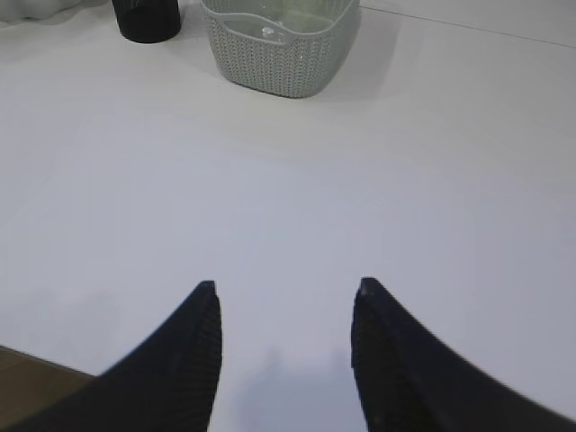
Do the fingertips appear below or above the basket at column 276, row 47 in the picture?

Below.

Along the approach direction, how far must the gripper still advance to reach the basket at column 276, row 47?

14.7 inches.

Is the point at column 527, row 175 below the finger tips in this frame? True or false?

False.

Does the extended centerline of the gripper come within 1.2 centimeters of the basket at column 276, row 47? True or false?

False.

